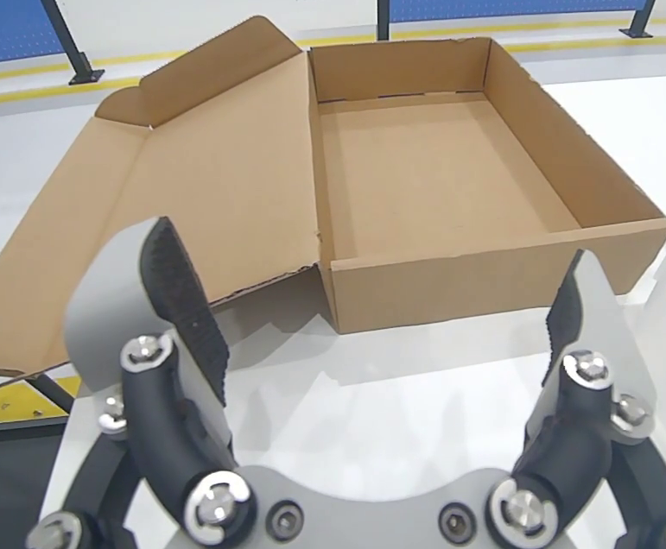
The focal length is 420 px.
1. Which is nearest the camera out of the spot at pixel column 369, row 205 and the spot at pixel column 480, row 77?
the spot at pixel column 369, row 205
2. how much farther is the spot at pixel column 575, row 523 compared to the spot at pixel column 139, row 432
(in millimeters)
approx. 127 millimetres
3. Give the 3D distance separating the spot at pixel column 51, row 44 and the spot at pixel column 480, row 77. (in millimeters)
approx. 1734 millimetres
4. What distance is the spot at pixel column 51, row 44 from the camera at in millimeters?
approx. 1469 millimetres
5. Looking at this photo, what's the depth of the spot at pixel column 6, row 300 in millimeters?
approx. 297 millimetres
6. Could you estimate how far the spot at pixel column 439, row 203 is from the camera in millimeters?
approx. 356 millimetres
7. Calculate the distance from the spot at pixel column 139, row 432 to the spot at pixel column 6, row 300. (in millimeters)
approx. 301 millimetres
